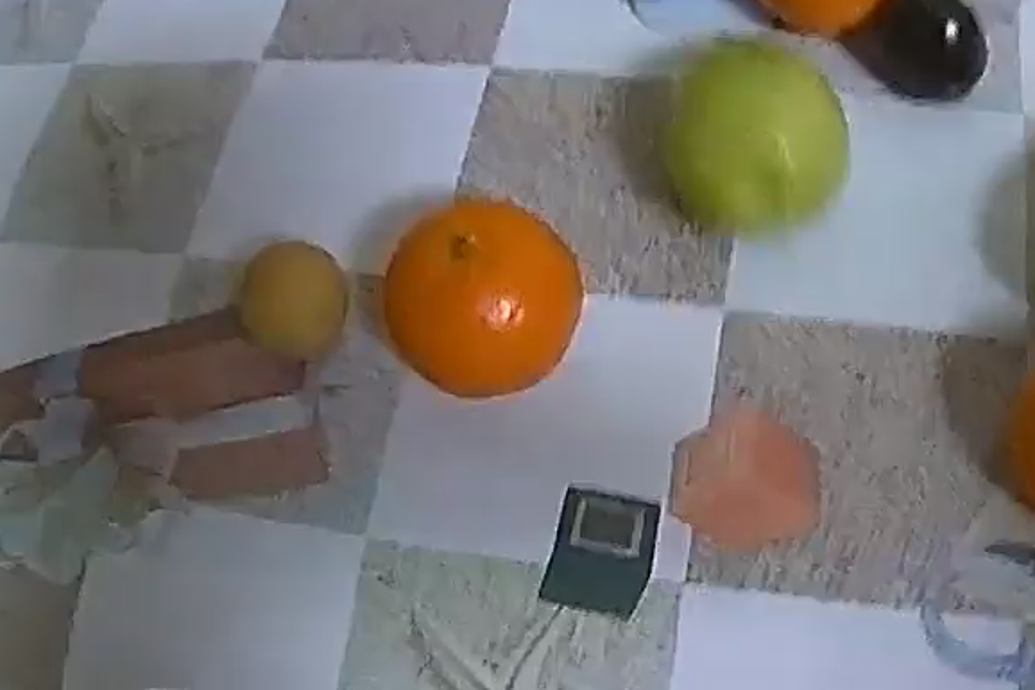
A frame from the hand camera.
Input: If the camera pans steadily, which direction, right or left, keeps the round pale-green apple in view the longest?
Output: right
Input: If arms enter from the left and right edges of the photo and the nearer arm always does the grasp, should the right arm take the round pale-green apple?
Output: yes
